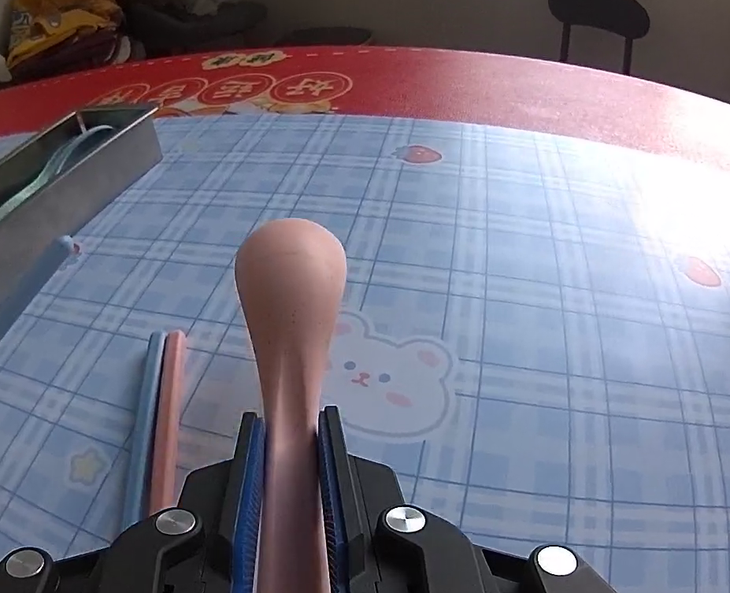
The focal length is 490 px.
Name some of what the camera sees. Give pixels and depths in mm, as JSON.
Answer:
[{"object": "pink spoon", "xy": [293, 294], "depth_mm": 138}, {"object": "blue checked mat", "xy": [572, 342], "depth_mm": 185}]

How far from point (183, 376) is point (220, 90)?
13.01 inches

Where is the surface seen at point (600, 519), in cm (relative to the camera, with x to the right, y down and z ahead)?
(7.8, 6.9, 13.2)

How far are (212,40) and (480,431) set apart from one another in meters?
1.057

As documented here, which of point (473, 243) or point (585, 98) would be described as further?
point (585, 98)

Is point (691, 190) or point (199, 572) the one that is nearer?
point (199, 572)

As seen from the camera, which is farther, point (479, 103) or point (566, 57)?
point (566, 57)

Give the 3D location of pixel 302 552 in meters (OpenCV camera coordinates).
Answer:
(-0.011, 0.053, 0.091)

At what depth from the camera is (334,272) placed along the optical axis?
0.482 feet

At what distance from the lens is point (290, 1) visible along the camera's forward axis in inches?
42.41

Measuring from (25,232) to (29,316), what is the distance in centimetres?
4.8

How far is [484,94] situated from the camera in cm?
37.7

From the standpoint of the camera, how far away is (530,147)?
12.01 inches

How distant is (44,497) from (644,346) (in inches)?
9.51

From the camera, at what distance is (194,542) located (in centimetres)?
7.1

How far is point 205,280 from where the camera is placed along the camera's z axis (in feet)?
0.710

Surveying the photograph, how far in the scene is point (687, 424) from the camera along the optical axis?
0.153m

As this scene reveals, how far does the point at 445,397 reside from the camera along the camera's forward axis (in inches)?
6.64
